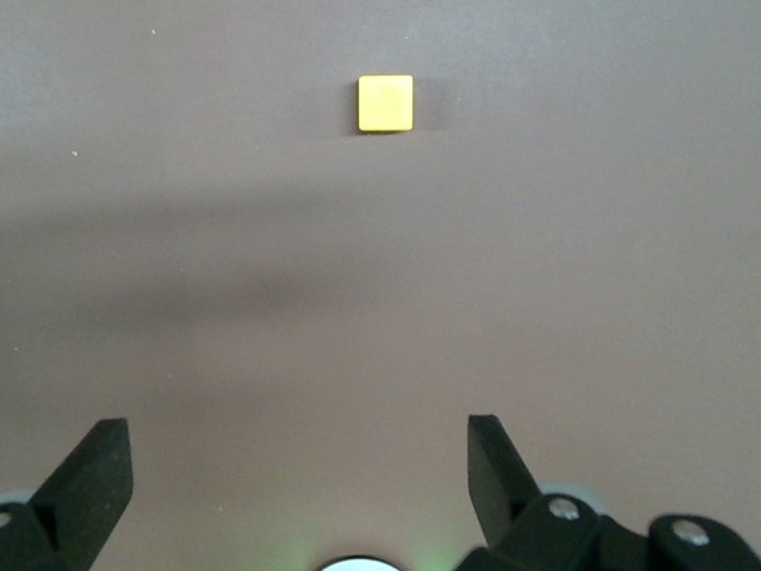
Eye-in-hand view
How far must the arm move sideways so the gripper is aligned with the yellow block located at (x=384, y=92) in mm? Positive means right.
=> +61
What's the approach distance from the fingertips to the yellow block located at (x=384, y=92) in mm?
=> 416
